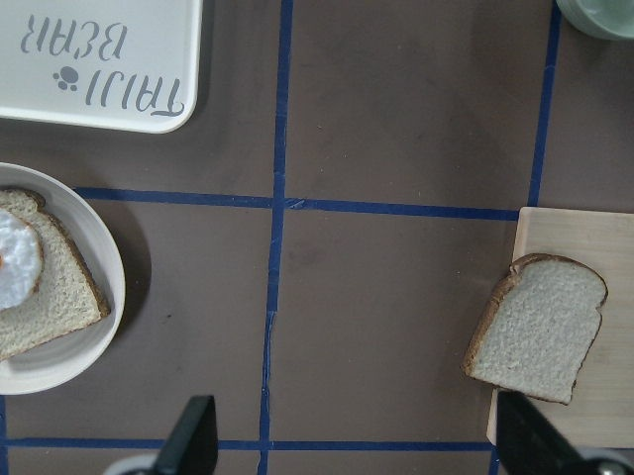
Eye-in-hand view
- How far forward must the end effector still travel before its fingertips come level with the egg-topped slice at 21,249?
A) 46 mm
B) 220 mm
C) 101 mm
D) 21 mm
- B)
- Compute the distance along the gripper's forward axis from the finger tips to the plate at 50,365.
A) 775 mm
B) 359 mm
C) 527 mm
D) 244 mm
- D)
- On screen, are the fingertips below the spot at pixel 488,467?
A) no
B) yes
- A)
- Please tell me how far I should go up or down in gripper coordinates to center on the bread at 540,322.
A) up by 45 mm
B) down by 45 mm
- B)
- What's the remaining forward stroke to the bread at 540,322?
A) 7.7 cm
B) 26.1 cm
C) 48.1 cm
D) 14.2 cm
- B)
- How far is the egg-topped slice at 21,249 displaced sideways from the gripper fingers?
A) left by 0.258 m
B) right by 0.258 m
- A)
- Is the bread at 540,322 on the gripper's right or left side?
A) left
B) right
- B)
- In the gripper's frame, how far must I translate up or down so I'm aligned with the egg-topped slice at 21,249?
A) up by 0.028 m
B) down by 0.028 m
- A)
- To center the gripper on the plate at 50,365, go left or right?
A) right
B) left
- B)
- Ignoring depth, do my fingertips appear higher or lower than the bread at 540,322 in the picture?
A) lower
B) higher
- A)
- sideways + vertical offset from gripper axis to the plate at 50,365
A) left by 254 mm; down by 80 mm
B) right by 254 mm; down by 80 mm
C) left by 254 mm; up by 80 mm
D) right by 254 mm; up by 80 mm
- A)
